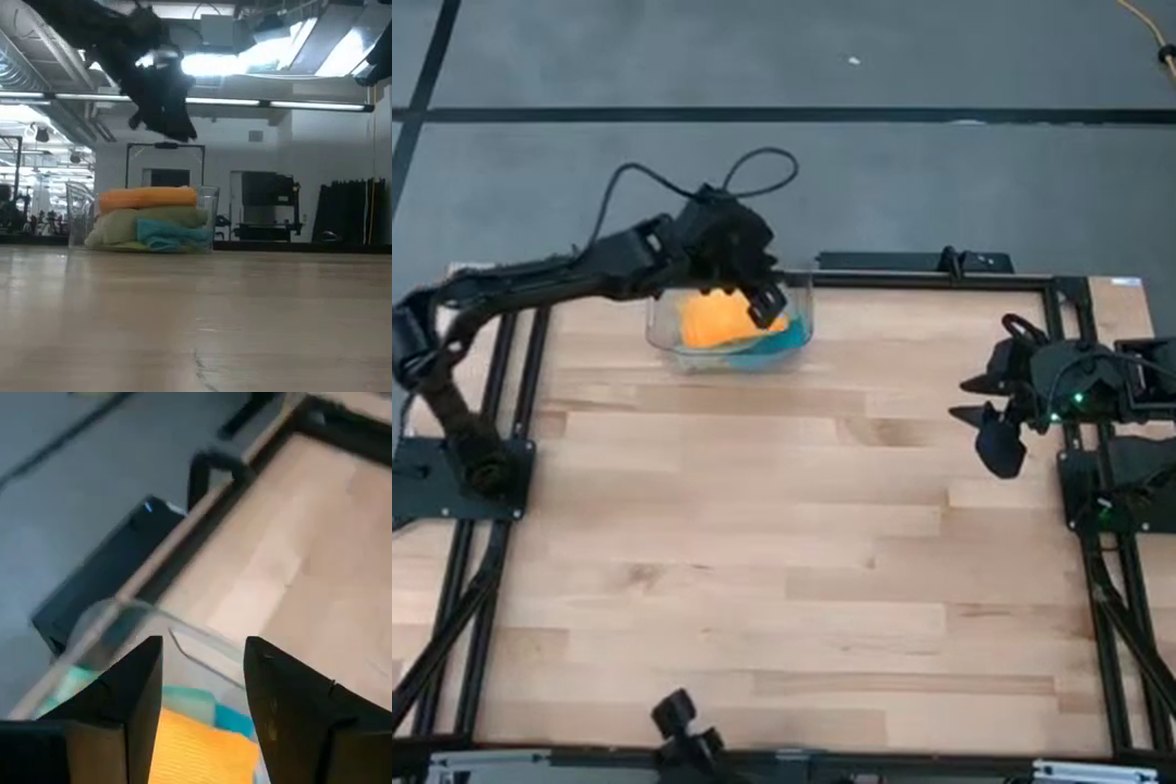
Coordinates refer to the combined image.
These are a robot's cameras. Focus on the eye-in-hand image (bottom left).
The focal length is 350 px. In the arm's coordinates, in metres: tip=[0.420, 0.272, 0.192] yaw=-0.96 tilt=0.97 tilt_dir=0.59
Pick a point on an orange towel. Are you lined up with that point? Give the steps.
Orange towel: at (193, 746)
Spot straight below the gripper: (189, 732)
Offset right in the picture ≈ 0.002 m
Offset up in the picture ≈ -0.006 m
Picture right, in the arm's axes = (cos(yaw), sin(yaw)) = (cos(-0.96), sin(-0.96)) = (0.574, -0.819)
Picture up, in the arm's axes = (-sin(yaw), cos(yaw)) = (0.819, 0.574)
Move = offset right × picture right + offset up × picture up = 0.002 × (0.574, -0.819) + (-0.006) × (0.819, 0.574) = (-0.004, -0.005) m
New position = tip + move = (0.420, 0.272) + (-0.004, -0.005) = (0.416, 0.267) m
Distance to move = √((-0.004)² + (-0.005)²) = 0.006 m
Lined up (within 0.02 m)? 0.006 < 0.02, so yes
